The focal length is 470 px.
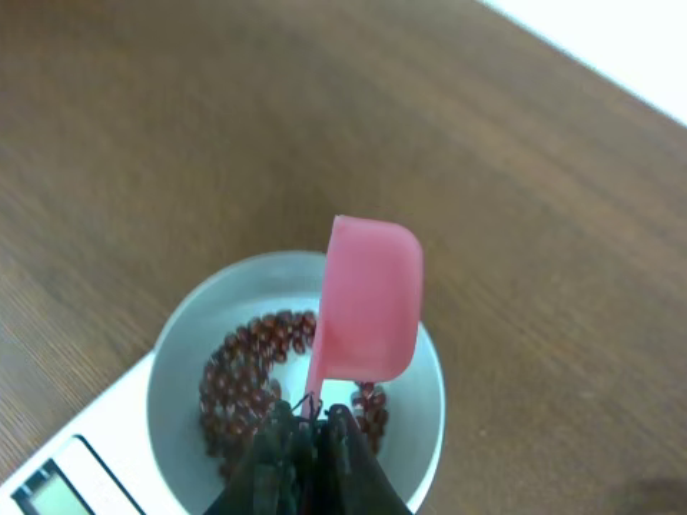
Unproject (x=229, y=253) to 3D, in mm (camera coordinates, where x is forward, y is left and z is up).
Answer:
(297, 74, 2)

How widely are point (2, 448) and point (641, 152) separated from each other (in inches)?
18.71

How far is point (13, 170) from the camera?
30.3 centimetres

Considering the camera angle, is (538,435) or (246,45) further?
(246,45)

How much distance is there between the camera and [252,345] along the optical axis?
0.755 feet

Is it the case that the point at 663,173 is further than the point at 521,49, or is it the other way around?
the point at 521,49

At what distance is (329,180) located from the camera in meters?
0.33

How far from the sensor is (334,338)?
109 mm

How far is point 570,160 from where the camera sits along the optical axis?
0.36 meters

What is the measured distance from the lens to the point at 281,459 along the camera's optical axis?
68mm

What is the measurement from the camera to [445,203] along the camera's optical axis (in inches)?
13.07

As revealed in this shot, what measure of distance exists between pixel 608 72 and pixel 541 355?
0.877ft

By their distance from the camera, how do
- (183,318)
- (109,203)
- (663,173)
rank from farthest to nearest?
(663,173) → (109,203) → (183,318)

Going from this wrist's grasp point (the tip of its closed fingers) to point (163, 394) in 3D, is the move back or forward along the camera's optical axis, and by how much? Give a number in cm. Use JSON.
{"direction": "forward", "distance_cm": 9.2}

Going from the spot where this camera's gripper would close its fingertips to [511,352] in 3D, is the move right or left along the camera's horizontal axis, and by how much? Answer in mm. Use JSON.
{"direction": "right", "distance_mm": 109}

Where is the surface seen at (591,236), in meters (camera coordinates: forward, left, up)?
(0.336, -0.174, 0.015)

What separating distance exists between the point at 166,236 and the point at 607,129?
1.139 ft

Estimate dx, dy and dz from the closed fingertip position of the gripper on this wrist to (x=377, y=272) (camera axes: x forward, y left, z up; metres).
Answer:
(0.019, -0.013, 0.031)

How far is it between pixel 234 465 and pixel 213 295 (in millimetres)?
78

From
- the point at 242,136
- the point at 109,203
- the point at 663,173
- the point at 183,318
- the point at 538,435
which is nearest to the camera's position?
the point at 183,318

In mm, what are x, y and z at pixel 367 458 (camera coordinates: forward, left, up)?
(70, -3, -30)

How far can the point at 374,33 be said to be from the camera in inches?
15.49

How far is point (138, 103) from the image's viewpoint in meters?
0.34

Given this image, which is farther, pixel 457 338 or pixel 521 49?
pixel 521 49

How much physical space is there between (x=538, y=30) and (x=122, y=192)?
37.6cm

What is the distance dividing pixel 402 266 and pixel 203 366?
0.14 metres

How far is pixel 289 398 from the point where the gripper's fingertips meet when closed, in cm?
13.5
